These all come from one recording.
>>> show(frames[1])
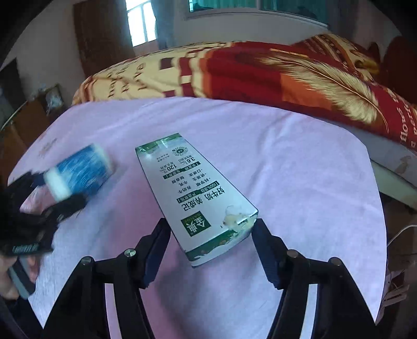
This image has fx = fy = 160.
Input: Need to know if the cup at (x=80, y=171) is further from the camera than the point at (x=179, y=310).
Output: yes
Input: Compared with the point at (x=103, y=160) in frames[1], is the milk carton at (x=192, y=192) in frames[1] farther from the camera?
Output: no
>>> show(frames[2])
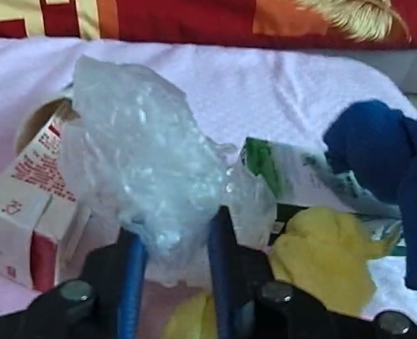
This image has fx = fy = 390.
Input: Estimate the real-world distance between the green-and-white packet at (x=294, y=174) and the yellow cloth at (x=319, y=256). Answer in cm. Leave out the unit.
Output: 6.7
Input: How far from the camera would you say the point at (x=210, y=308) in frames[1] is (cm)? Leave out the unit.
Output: 9.1
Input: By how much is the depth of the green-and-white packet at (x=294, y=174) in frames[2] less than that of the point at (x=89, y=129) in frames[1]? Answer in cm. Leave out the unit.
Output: 9.3
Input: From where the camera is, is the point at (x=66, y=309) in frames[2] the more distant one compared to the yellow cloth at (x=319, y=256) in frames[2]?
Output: no
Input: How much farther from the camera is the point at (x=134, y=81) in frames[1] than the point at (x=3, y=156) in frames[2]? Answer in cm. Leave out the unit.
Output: 16.0
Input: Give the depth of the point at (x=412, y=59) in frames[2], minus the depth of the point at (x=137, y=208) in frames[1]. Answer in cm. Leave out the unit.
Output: 42.2
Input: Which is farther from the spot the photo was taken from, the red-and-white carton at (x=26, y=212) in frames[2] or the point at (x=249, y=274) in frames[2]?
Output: red-and-white carton at (x=26, y=212) in frames[2]
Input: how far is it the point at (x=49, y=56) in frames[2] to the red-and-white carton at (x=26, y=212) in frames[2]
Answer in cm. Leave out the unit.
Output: 22.8
